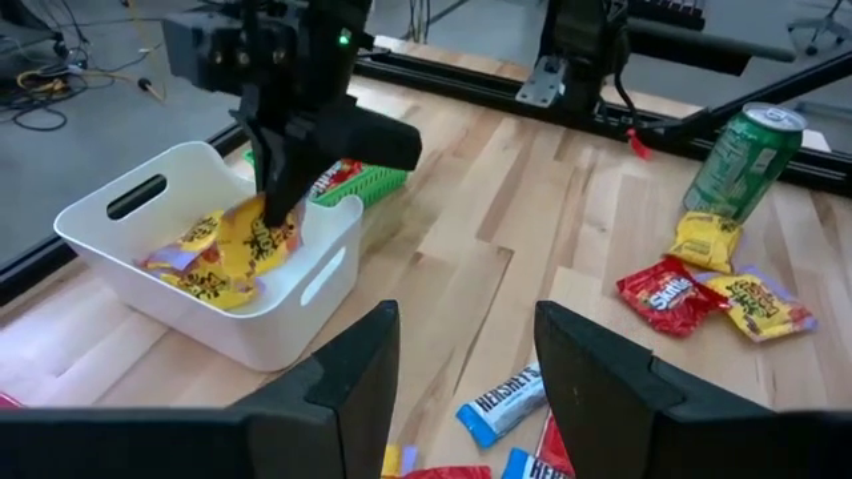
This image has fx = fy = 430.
### How far ahead of your fingertips is the yellow Sour Patch packet near 767,313, counting only the way the gripper faces (mm)? Leave out the unit.
232

### How far laterally do the gripper fingers have to travel to be aligned with the white bin near 261,333 (mm)? Leave out the unit. Positive means right.
-118

### gripper has to go right for the red packet near 660,290? (yes/no)
Yes

### which way to nudge the arm for the yellow Sour Patch packet near 767,313, left or right
right

